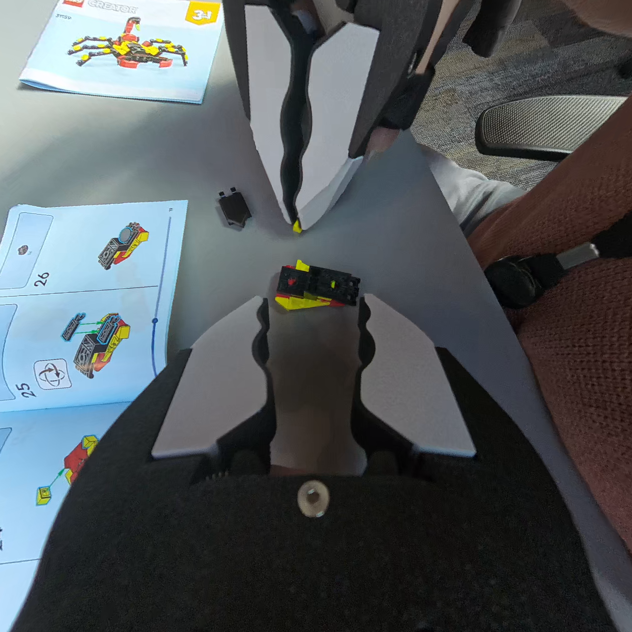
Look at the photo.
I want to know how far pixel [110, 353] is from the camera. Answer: 14.0 cm
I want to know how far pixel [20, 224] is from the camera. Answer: 16.6 cm
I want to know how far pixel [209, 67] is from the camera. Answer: 20.5 cm
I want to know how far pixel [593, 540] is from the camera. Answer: 13.5 cm
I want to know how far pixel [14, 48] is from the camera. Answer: 20.9 cm
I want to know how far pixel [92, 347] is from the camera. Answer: 14.0 cm
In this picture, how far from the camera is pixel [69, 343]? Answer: 14.0 cm
